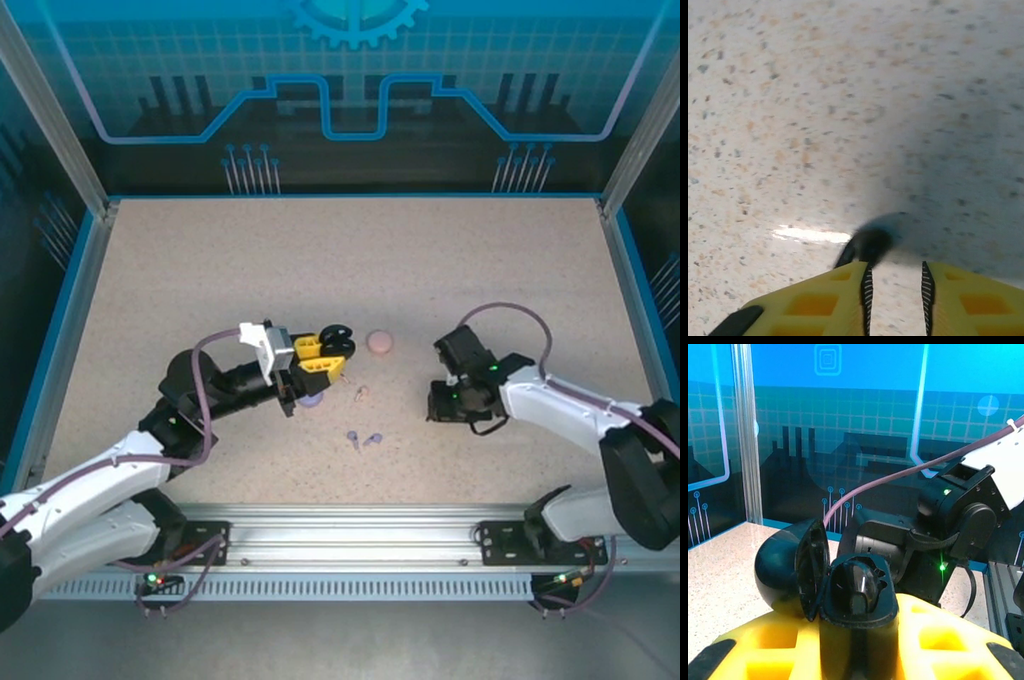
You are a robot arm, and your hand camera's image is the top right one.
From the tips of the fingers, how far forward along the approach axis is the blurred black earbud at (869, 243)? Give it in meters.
Close to 0.017 m.
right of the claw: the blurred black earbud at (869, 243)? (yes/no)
no
